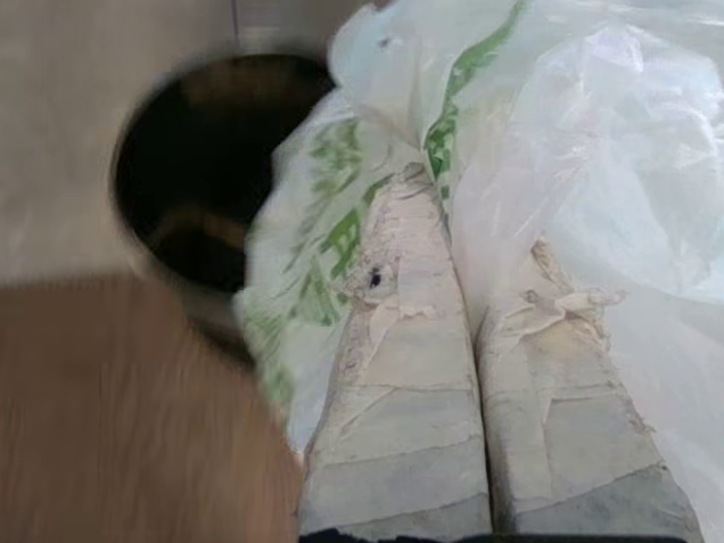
**Question:** Estimate the real-world distance between point 36,82 and point 144,428.
**Answer:** 0.402 m

**Question:** What is the Euclidean distance between point 138,210 and point 151,527?
**Answer:** 0.356 m

**Question:** What's the z-distance of point 144,428 from the camera?
**Answer:** 0.737 m

**Question:** how far apart point 190,15 and point 190,454
**Answer:** 0.489 m

**Question:** Farther one, point 190,15 or point 151,527?
**Answer:** point 190,15

**Question:** By what amount is point 36,82 deeper than point 138,210?
**Answer:** 0.314 m

**Question:** Does point 196,512 sit beyond the 0.49 m mark from the camera? Return a boolean.
**Answer:** true

